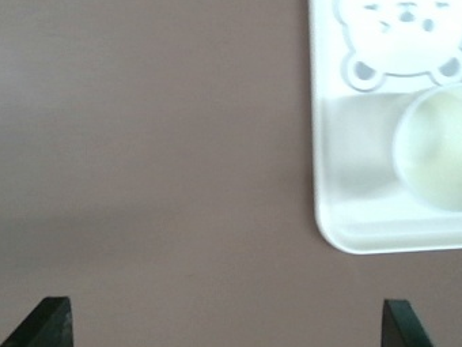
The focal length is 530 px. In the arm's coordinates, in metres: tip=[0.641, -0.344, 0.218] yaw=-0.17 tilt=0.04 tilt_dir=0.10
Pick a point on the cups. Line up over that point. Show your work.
Cups: at (458, 147)
Where the gripper would land: (233, 190)
Error right in the picture ~ 0.166 m
Error up in the picture ~ 0.027 m
Picture right, in the arm's axes = (cos(yaw), sin(yaw)) = (cos(-0.17), sin(-0.17)) = (0.986, -0.169)
Picture up, in the arm's axes = (-sin(yaw), cos(yaw)) = (0.169, 0.986)
Move = error right * picture right + error up * picture up = 0.166 * (0.986, -0.169) + 0.027 * (0.169, 0.986) = (0.168, -0.001) m
New position = tip + move = (0.641, -0.344) + (0.168, -0.001) = (0.809, -0.345) m
Distance to move = sqrt(0.168**2 + (-0.001)**2) = 0.168 m
Already lined up (within 0.02 m)? 0.168 >= 0.02, so no
